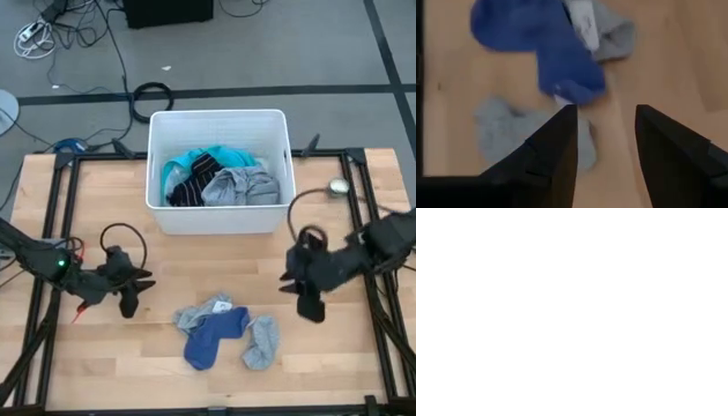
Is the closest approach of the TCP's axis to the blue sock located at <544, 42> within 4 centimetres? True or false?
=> False
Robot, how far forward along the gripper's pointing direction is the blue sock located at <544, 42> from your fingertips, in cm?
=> 24.7 centimetres
